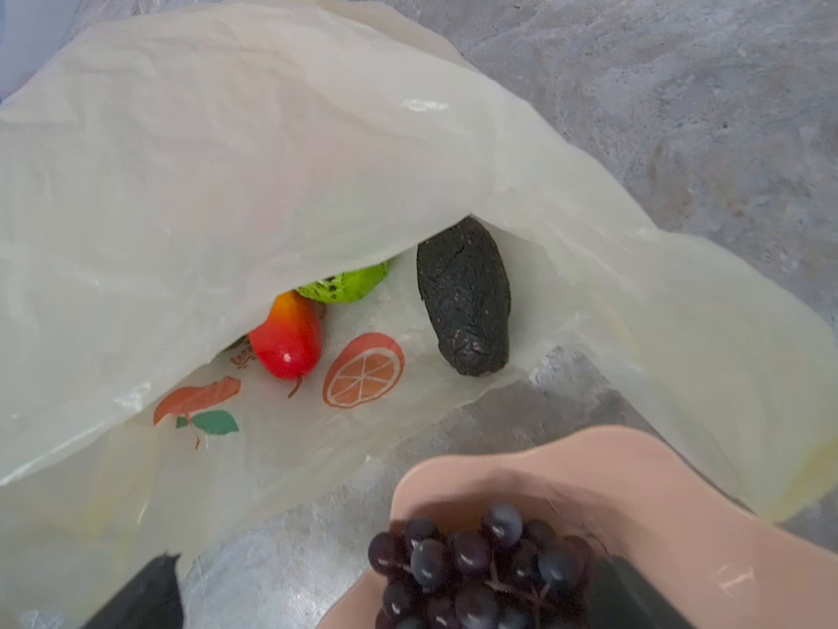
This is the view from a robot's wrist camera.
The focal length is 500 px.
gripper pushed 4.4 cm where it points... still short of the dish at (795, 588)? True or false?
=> true
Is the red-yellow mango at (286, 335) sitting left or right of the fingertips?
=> Left!
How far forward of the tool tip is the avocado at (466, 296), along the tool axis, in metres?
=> Looks like 0.184 m.
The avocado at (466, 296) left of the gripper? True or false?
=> false
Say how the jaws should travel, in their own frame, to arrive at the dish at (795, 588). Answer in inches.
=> The hand-frame displacement from the fingertips to the dish at (795, 588) is 6.6 in to the right, 4.2 in down and 3.0 in forward.
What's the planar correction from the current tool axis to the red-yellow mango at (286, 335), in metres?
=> It's 0.069 m to the left and 0.073 m down.
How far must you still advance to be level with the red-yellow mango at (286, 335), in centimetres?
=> That'd be 21.0 cm.
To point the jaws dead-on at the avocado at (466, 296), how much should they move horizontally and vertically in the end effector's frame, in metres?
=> The alignment correction needed for the avocado at (466, 296) in gripper coordinates is 0.038 m to the right and 0.034 m down.
